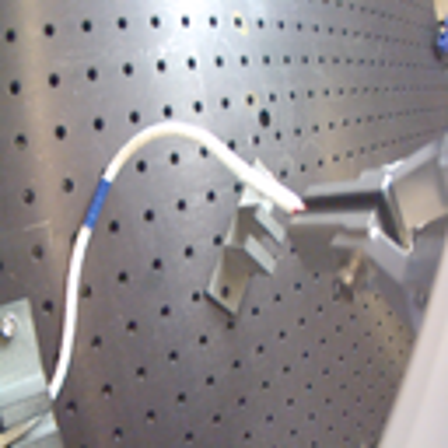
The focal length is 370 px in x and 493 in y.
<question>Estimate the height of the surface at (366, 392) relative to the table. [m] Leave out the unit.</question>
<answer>0.000</answer>
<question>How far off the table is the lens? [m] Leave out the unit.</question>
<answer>0.222</answer>
